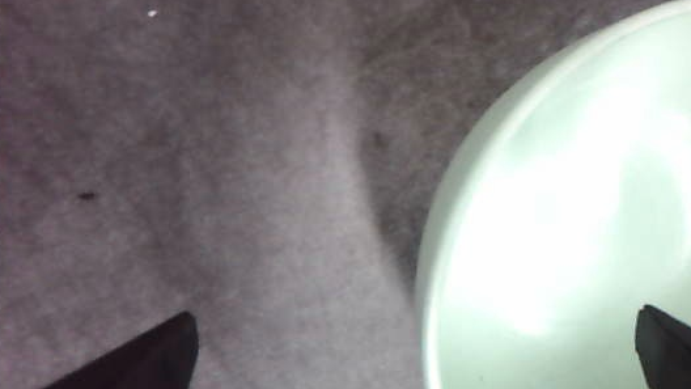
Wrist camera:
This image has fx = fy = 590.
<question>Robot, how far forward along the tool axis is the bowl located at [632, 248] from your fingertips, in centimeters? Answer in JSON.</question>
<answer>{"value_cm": 6.0}</answer>
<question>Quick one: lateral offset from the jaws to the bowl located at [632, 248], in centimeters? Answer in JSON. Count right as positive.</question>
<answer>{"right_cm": 6.5}</answer>
